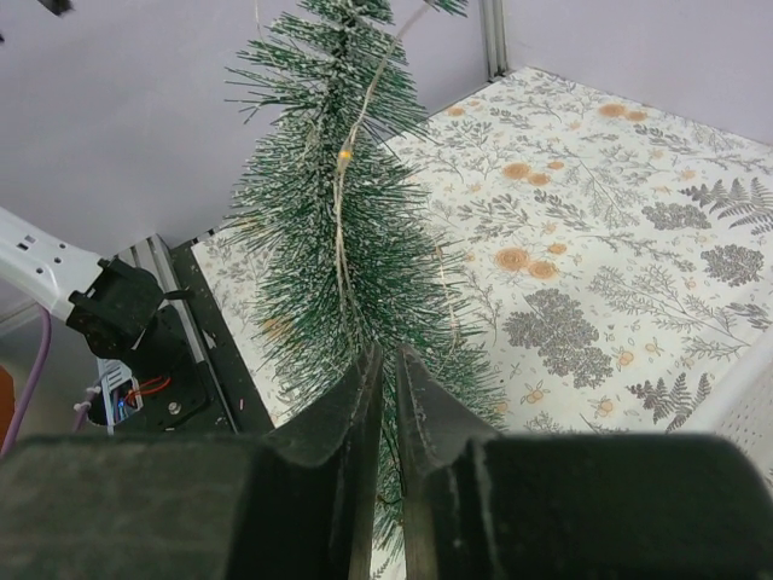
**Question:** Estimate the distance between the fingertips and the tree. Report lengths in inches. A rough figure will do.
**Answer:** 3 in

